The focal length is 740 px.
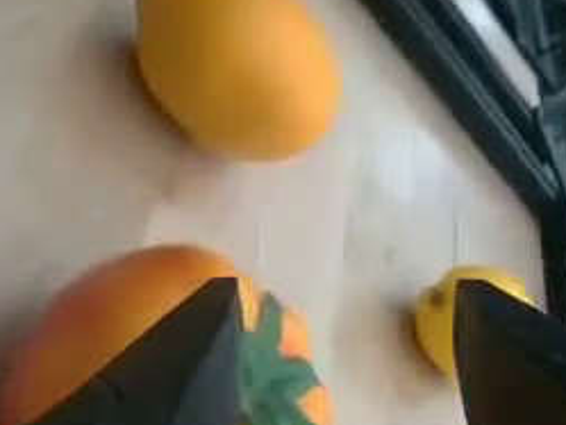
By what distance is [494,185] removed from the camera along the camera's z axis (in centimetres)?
48.9

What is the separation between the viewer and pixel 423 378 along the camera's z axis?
33.7 centimetres

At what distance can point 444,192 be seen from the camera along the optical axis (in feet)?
1.39

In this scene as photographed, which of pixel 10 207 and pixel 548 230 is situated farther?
pixel 548 230

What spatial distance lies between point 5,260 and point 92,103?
6.3 centimetres

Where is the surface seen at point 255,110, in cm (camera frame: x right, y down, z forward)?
(-0.9, -3.3, 23.6)

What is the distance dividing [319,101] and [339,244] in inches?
3.49

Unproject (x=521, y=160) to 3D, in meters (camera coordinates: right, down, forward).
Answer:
(0.161, -0.036, 0.496)

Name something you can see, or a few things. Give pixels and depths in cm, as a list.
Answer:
- small orange fruit (237, 60): 22.7 cm

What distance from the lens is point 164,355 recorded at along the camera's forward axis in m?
0.08

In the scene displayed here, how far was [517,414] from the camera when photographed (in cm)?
8.4

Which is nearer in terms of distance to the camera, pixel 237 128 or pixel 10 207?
pixel 10 207

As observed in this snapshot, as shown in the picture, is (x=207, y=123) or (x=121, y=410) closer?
(x=121, y=410)

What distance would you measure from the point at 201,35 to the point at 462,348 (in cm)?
15.2

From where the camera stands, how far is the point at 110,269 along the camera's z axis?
0.17 meters

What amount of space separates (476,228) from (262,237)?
20.4 cm

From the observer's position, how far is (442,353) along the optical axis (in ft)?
1.05

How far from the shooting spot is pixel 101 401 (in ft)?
0.22
